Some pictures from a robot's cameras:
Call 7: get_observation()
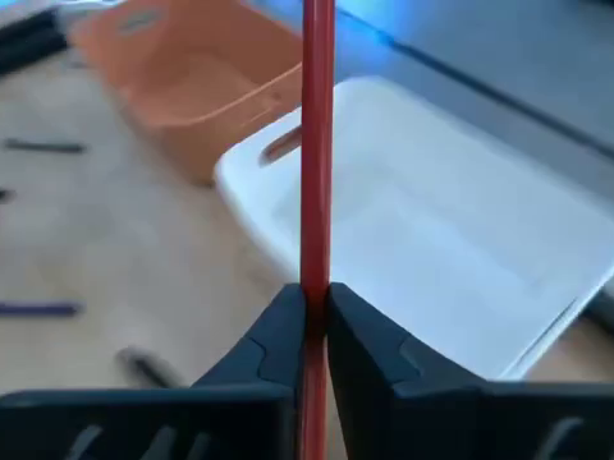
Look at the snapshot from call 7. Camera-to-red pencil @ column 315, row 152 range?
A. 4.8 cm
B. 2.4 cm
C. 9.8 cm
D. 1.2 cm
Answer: C
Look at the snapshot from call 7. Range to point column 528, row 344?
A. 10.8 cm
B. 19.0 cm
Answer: B
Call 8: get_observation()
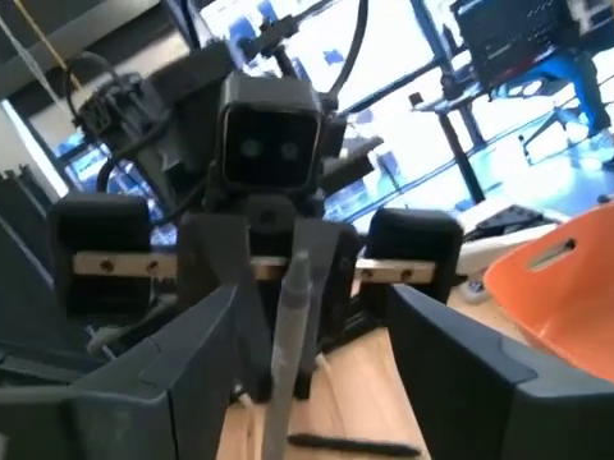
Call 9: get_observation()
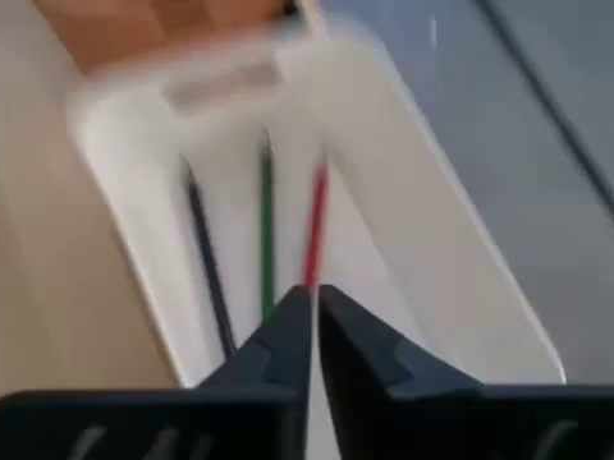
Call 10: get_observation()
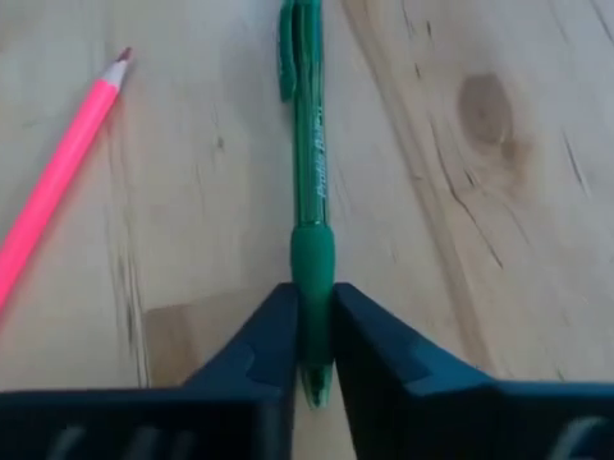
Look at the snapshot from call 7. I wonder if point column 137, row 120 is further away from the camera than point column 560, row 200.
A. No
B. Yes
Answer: B
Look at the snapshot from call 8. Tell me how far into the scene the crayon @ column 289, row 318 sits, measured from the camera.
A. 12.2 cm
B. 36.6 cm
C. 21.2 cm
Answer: A
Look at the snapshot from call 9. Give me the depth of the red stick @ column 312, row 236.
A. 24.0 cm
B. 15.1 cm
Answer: A
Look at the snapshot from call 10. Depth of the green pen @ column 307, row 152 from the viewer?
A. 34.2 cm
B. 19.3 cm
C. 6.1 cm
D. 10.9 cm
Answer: D
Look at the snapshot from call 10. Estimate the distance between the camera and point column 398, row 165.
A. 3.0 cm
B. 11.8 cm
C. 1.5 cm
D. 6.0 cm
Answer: B
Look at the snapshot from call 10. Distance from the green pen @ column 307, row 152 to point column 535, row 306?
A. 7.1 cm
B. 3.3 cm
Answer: A
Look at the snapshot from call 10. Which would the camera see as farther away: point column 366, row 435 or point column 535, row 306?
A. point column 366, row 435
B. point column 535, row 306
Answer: B
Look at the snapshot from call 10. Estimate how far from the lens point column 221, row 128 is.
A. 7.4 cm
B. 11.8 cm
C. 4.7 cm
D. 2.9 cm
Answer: B
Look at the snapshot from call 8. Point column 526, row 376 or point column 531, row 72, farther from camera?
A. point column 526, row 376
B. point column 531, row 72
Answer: B
